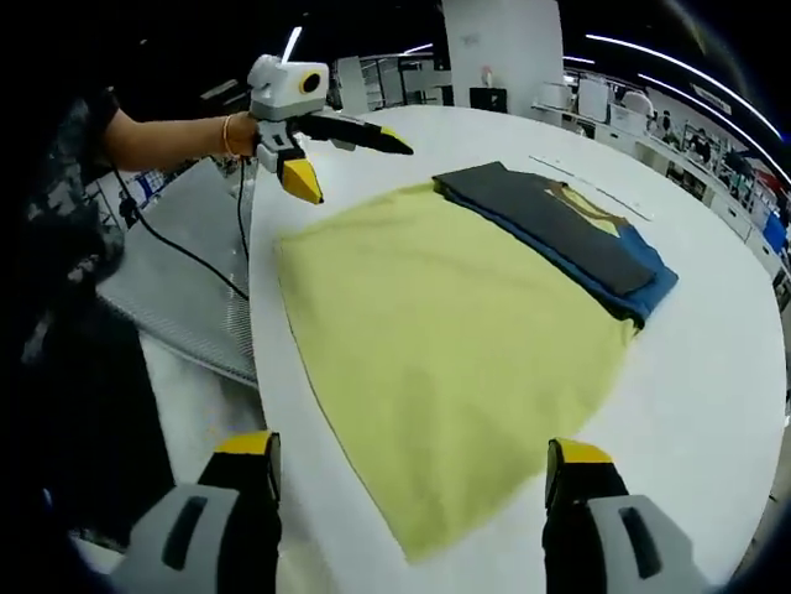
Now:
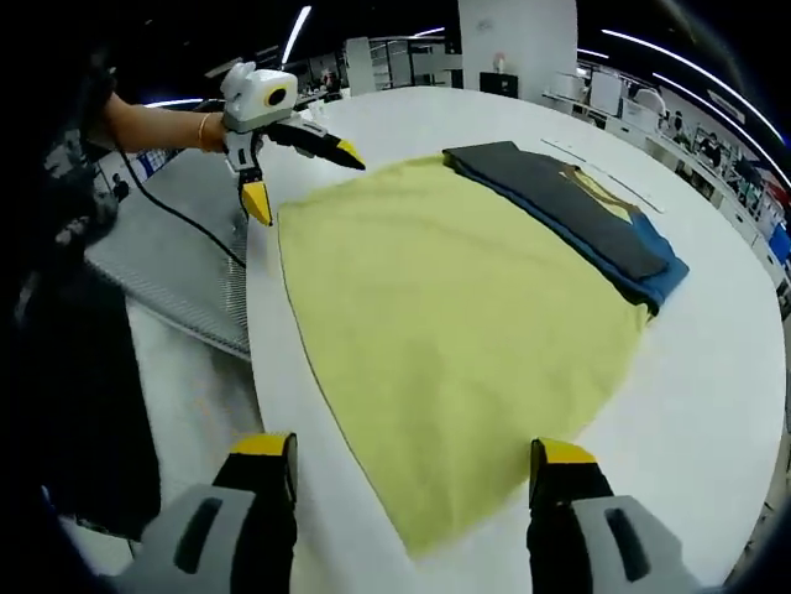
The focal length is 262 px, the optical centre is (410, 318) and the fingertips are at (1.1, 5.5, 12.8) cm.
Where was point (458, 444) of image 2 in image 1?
[453, 460]
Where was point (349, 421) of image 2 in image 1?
[350, 439]
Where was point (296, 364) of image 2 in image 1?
[298, 386]
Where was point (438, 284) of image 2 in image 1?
[429, 311]
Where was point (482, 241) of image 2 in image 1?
[470, 269]
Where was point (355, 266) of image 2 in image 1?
[352, 295]
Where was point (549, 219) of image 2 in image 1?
[535, 241]
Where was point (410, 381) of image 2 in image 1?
[406, 404]
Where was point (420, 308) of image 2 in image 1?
[413, 335]
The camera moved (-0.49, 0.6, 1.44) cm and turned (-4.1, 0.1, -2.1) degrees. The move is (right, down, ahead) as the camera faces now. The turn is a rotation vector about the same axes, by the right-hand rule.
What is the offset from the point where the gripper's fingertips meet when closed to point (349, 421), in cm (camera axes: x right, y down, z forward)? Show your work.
Match in image 1: (350, 439)
Lens distortion: small
Without the rotation = (350, 439) rotated by (4.1, -0.1, 2.1) degrees = (347, 415)
Shift in y = 415 - 421 = -6 px, too small to triangulate
Estimated depth ≈ 13.5 cm
Right of the camera ≈ -3.4 cm
Down from the camera ≈ 5.7 cm
Offset = (right, down, depth) - fingertips = (-3.4, 5.7, 13.5) - (1.1, 5.5, 12.8) = (-4.5, 0.2, 0.7) cm
Is that point where the fingertips would close? maybe
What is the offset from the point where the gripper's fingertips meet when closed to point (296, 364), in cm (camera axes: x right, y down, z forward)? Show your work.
Match in image 1: (298, 386)
Lens distortion: small
Without the rotation = (298, 386) rotated by (4.1, -0.1, 2.1) degrees = (297, 362)
Shift in y = 362 - 364 = -2 px, too small to triangulate
Estimated depth ≈ 16.1 cm
Right of the camera ≈ -7.6 cm
Down from the camera ≈ 3.1 cm
Offset = (right, down, depth) - fingertips = (-7.6, 3.1, 16.1) - (1.1, 5.5, 12.8) = (-8.7, -2.4, 3.3) cm
Is that point where the fingertips would close? no
